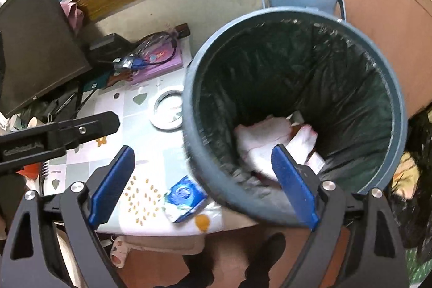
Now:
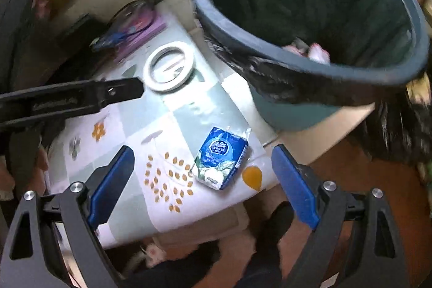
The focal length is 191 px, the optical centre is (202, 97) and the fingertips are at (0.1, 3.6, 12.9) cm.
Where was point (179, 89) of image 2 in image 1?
[173, 131]
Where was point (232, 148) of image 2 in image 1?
[193, 197]
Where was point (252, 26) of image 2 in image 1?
[253, 92]
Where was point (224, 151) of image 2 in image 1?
[186, 197]
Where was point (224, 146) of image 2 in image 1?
[188, 193]
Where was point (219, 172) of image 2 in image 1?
[178, 210]
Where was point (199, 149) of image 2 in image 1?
[170, 188]
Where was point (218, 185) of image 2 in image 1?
[173, 219]
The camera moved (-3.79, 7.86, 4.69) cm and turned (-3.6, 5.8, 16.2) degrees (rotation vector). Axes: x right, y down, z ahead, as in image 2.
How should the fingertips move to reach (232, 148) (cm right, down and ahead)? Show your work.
In image 1: (193, 197)
Lens distortion: too large to triangulate
Depth by eye: about 23.6 cm
Right of the camera: about 3.7 cm
Down from the camera: about 6.5 cm
Offset = (right, down, depth) - fingertips = (3.7, 6.5, 23.6) - (0.1, 3.6, 12.9) = (3.6, 2.9, 10.7) cm
Would the fingertips close on that exact spot? no
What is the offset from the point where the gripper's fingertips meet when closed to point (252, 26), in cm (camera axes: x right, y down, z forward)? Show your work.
In image 1: (253, 92)
Lens distortion: too large to triangulate
Depth by eye: about 31.4 cm
Right of the camera: about 8.9 cm
Down from the camera: about -12.7 cm
Offset = (right, down, depth) - fingertips = (8.9, -12.7, 31.4) - (0.1, 3.6, 12.9) = (8.8, -16.3, 18.5) cm
Would the fingertips close on that exact spot? no
